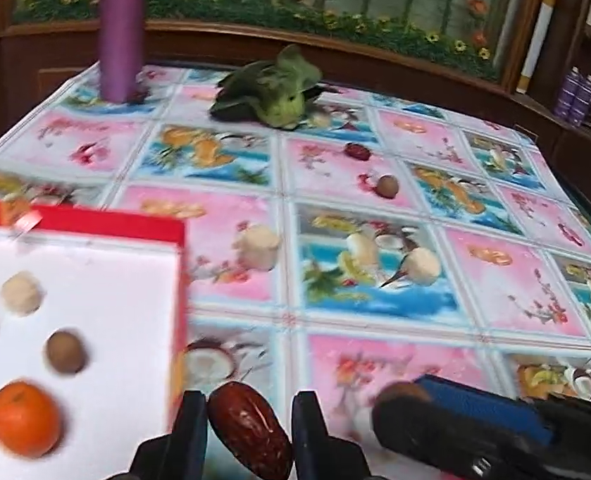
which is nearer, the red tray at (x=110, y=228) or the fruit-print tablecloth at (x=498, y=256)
red tray
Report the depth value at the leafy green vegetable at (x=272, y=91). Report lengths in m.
0.474
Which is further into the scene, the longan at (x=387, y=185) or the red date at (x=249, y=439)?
longan
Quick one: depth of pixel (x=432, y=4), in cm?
130.8
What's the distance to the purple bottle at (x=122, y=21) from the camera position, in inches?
17.8
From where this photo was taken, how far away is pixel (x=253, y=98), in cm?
48.5
